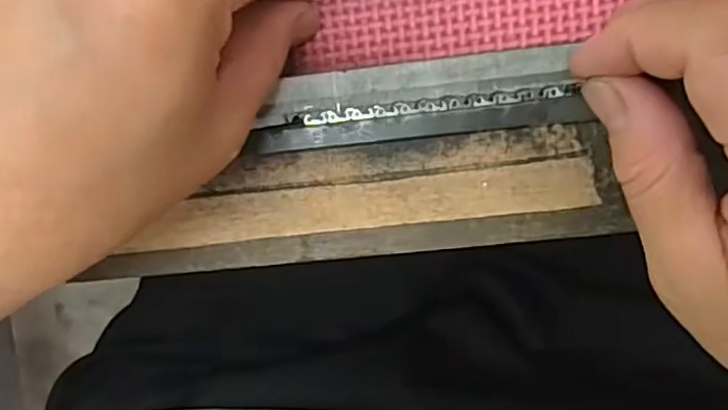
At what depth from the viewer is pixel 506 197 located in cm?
22.3

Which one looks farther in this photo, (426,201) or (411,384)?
(411,384)

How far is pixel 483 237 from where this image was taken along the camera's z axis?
225mm

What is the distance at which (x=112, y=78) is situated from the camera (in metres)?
0.125

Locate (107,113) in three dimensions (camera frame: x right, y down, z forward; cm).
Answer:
(-4.9, -1.8, 12.7)

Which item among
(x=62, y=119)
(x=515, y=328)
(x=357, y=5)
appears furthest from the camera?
(x=515, y=328)

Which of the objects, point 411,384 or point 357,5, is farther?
point 411,384

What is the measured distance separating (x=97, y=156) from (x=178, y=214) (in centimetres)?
10.2

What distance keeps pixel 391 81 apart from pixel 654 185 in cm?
7.6

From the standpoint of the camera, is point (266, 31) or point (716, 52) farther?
point (266, 31)

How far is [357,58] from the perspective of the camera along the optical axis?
8.17 inches

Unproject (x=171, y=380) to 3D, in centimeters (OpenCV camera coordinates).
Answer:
(-9.5, 8.7, 32.8)

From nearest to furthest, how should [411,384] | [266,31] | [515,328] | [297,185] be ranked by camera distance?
[266,31]
[297,185]
[411,384]
[515,328]

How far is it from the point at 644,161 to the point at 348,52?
0.305ft

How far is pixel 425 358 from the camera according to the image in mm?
332

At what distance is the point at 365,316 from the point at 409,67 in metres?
0.166

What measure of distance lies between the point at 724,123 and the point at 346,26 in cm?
11.1

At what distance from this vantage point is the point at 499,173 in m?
0.222

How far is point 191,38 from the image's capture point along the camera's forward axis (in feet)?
0.427

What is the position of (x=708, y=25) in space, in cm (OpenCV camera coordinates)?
(7.3, -3.8, 14.2)

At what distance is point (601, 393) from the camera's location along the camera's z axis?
349 mm

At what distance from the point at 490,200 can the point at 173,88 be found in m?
0.123

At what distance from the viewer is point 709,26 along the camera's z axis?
0.464 feet
